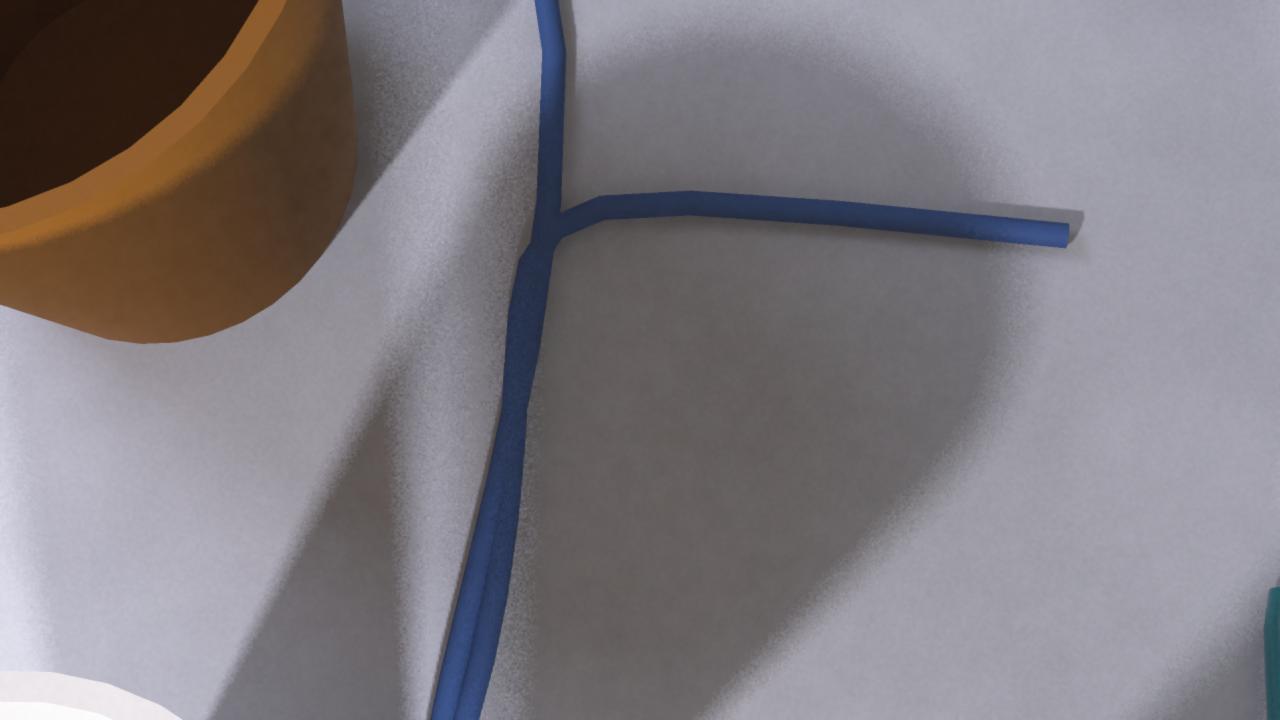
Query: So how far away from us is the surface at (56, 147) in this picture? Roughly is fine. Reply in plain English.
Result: The surface at (56, 147) sits about 13 inches away.
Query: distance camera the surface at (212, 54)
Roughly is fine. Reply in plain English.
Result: About 13 inches from the camera.
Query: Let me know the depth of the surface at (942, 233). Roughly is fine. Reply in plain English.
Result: Maybe 12 inches.
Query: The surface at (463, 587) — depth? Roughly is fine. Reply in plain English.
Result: About 12 inches from the camera.
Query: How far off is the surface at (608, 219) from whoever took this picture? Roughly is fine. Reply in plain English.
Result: Roughly 12 inches from the viewpoint.
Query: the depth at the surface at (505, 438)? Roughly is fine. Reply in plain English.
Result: Depth: 12 inches.
